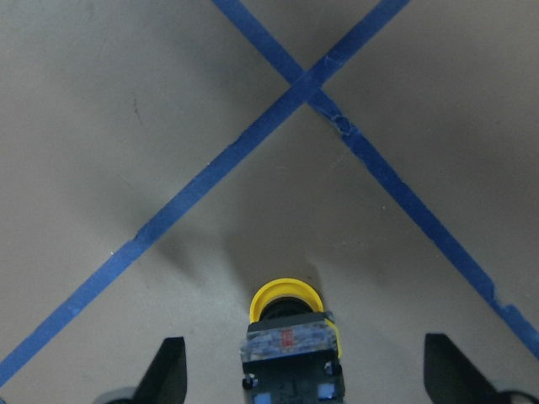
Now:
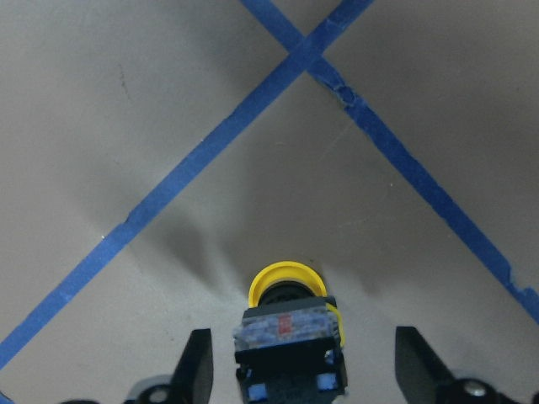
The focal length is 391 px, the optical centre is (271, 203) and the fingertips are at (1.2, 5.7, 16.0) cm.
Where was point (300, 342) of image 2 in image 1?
[303, 354]
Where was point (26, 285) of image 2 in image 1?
[35, 299]
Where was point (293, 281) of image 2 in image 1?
[292, 297]
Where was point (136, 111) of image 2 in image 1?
[148, 136]
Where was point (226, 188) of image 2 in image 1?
[230, 208]
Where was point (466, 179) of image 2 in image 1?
[452, 204]
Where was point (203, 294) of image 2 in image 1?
[206, 309]
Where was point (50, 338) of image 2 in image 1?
[57, 351]
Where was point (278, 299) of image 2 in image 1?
[279, 314]
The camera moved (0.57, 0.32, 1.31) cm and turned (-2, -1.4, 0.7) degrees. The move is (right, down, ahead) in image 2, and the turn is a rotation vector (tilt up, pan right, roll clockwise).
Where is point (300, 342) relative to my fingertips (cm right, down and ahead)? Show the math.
Match in image 1: (303, 354)
Lens distortion: small
Corrected for the turn = (303, 354) rotated by (2, 1.4, -0.7) degrees = (314, 338)
Disparity in x = 314 - 300 = 14 px
Pixels from centre = 314 - 271 = 43 px
Depth = (focal length * move right - pixels from centre * move ahead) / disparity = (391 * 0.57 - 43 * 1.31) / 14 = (222.87 - 56.33) / 14 = 166.54 / 14 = 11.9 cm
Right of the camera = (x - centre x) * depth / focal length = (300 - 271) * 11.9 / 391 = 0.9 cm
Down from the camera = (y - centre y) * depth / focal length = (342 - 203) * 11.9 / 391 = 4.2 cm
Offset = (right, down, depth) - fingertips = (0.9, 4.2, 11.9) - (1.2, 5.7, 16.0) = (-0.3, -1.5, -4.1) cm
Between the fingers? no
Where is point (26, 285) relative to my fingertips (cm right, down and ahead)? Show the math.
Match in image 1: (35, 299)
Lens distortion: small
Corrected for the turn = (35, 299) rotated by (2, 1.4, -0.7) degrees = (51, 286)
Disparity in x = 51 - 26 = 25 px
Pixels from centre = 51 - 271 = -220 px
Depth = (focal length * move right - pixels from centre * move ahead) / disparity = (391 * 0.57 - (-220) * 1.31) / 25 = (222.87 - (-288.2)) / 25 = 511.07 / 25 = 20.4 cm
Right of the camera = (x - centre x) * depth / focal length = (26 - 271) * 20.4 / 391 = -12.8 cm
Down from the camera = (y - centre y) * depth / focal length = (285 - 203) * 20.4 / 391 = 4.3 cm
Offset = (right, down, depth) - fingertips = (-12.8, 4.3, 20.4) - (1.2, 5.7, 16.0) = (-14.0, -1.4, 4.4) cm
Between the fingers? no
